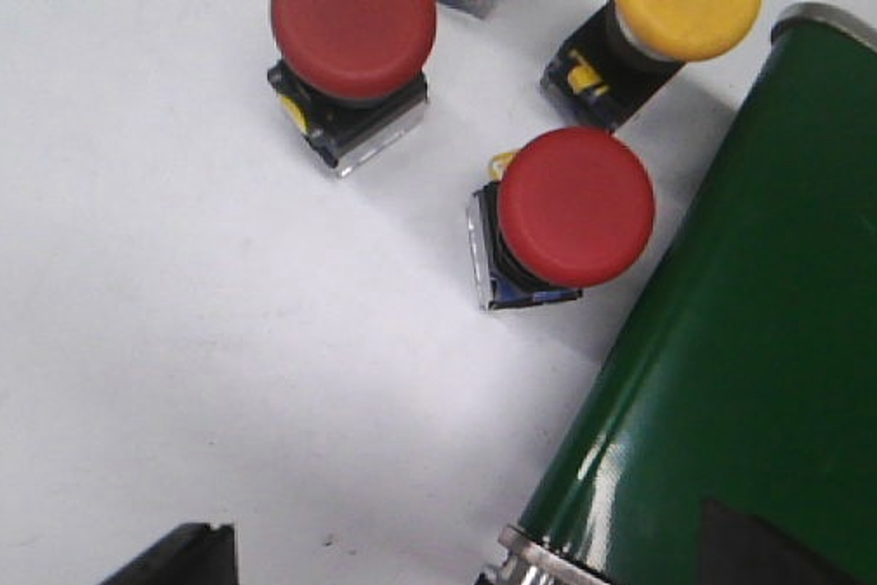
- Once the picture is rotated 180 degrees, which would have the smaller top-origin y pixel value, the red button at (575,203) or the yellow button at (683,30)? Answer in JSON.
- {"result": "the red button"}
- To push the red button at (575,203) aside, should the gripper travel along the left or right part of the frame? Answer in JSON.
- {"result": "right"}
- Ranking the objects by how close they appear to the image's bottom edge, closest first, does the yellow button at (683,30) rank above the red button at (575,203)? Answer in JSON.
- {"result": "no"}
